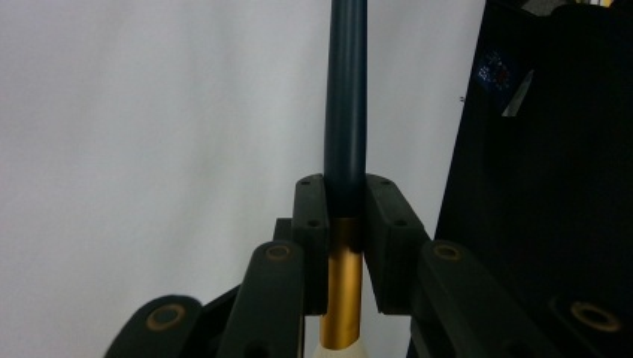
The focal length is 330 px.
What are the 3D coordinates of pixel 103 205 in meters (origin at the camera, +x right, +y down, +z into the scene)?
(-0.091, 0.011, 0.137)

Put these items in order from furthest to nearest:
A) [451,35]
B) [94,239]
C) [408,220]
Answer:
[451,35], [94,239], [408,220]

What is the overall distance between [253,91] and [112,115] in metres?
0.062

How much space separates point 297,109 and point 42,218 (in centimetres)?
11.8

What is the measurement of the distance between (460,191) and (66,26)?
0.213 meters

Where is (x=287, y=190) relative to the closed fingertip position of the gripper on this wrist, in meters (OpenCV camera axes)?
(-0.024, -0.002, 0.045)

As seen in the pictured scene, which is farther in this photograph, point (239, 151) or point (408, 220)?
point (239, 151)

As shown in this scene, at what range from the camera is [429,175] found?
0.180 meters

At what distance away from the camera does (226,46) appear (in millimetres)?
154

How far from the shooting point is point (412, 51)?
18.2cm

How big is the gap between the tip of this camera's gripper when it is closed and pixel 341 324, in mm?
40

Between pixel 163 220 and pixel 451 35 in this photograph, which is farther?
pixel 451 35

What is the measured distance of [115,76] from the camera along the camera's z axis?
0.141 metres

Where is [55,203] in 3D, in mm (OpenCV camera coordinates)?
(-107, 10, 132)

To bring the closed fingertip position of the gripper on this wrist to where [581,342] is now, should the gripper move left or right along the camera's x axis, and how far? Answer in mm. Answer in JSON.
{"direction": "right", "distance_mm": 33}

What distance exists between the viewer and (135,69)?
143 millimetres

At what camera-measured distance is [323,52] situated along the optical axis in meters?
0.167

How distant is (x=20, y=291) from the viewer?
12.7 centimetres

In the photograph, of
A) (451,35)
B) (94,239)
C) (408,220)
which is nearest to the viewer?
(408,220)

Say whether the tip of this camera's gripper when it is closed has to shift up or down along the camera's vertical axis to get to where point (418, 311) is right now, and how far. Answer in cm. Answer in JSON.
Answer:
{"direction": "down", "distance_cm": 2.2}

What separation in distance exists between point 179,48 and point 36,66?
5.7 centimetres

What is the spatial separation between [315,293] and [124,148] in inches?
4.46

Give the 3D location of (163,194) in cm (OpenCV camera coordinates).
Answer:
(-6.8, 0.7, 14.3)

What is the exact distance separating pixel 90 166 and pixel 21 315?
0.063m

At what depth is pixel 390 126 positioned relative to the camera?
0.577 ft

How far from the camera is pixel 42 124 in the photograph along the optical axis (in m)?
0.133
